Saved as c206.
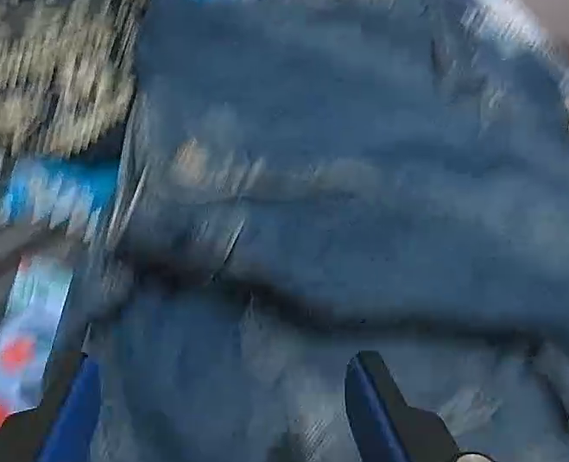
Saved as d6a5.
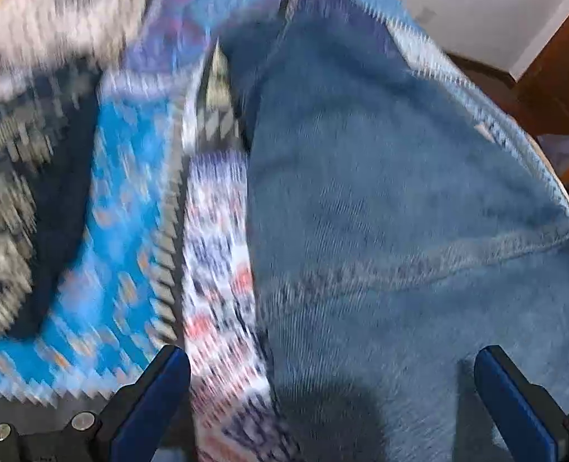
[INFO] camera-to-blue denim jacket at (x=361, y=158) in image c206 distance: 0.268 meters.
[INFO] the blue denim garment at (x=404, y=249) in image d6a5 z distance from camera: 0.137 meters.
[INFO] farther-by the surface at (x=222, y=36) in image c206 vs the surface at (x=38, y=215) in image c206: 0.048 meters.
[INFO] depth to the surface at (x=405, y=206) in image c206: 0.252 meters.
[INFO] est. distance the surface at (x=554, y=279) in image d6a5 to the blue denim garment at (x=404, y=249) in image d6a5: 0.096 meters.
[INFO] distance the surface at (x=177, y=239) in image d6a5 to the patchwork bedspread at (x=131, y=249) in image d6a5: 0.031 meters.
